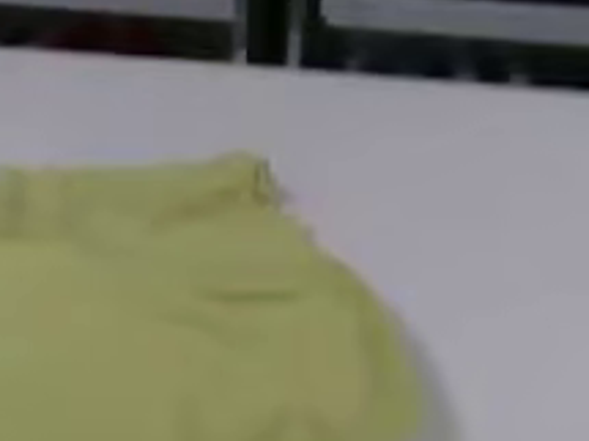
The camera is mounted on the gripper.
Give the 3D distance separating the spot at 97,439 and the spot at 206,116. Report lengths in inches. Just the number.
12.5
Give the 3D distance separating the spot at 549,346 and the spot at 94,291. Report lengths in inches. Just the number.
8.1
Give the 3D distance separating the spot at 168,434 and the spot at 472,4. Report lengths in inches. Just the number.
35.5
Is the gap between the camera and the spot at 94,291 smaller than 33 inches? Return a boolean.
True
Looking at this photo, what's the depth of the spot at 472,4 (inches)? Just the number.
44.5
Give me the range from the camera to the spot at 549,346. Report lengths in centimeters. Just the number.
40.0
